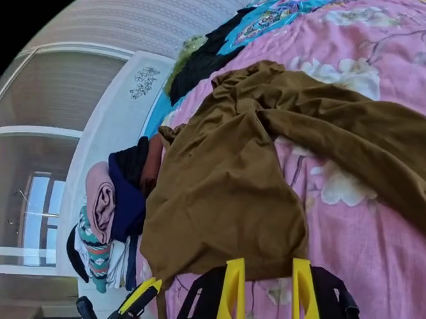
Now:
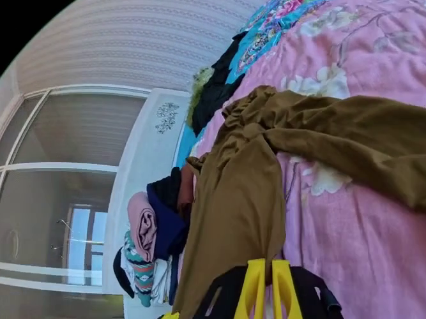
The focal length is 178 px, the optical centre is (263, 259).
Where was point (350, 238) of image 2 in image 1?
[369, 266]
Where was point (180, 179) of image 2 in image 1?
[147, 151]
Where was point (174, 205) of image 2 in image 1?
[136, 180]
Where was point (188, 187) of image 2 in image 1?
[155, 161]
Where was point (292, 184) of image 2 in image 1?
[294, 182]
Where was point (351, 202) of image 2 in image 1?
[374, 223]
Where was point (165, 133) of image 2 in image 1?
[139, 99]
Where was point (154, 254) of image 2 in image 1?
[111, 235]
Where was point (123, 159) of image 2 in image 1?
[89, 124]
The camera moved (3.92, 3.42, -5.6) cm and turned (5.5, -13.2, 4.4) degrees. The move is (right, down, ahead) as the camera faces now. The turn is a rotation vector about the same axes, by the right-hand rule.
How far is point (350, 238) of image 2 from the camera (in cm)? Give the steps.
Match in image 1: (369, 266)
Lens distortion: too large to triangulate
Depth: about 18.3 cm
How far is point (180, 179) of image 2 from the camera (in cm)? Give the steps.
Match in image 1: (147, 151)
Lens distortion: too large to triangulate
Depth: about 82.8 cm
